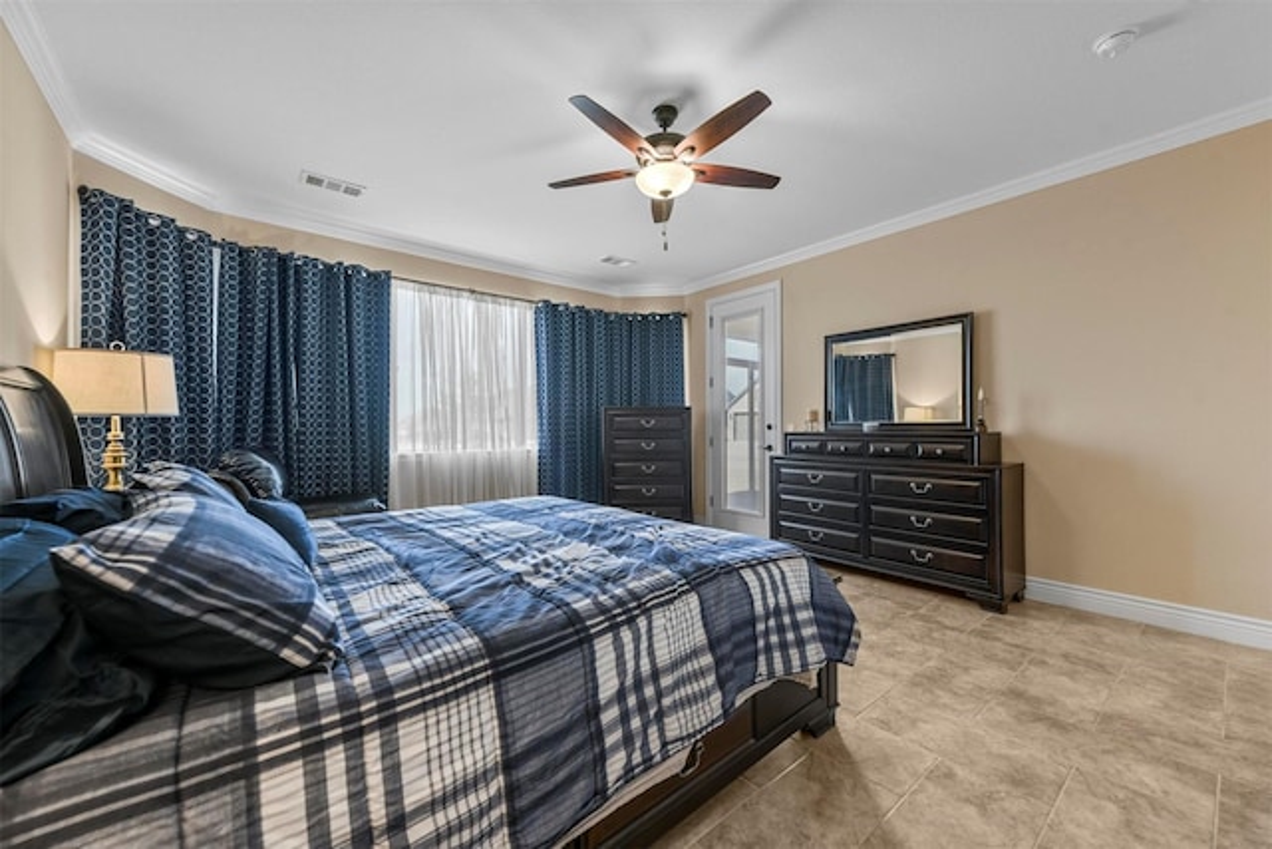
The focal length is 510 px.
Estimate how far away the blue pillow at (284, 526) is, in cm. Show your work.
Opposite edges: (248, 500), (315, 562)
Actual size: about 29.4 cm
Apparent size = sqrt((315 - 248)^2 + (562 - 500)^2) = 91 px
Depth = focal length * actual size / apparent size = 510 * 29.4 / 91 = 164.8 cm
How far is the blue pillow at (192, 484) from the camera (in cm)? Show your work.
Opposite edges: (126, 492), (232, 492)
Actual size: about 29.7 cm
Apparent size = 232 - 126 = 106 px
Depth = focal length * actual size / apparent size = 510 * 29.7 / 106 = 142.9 cm
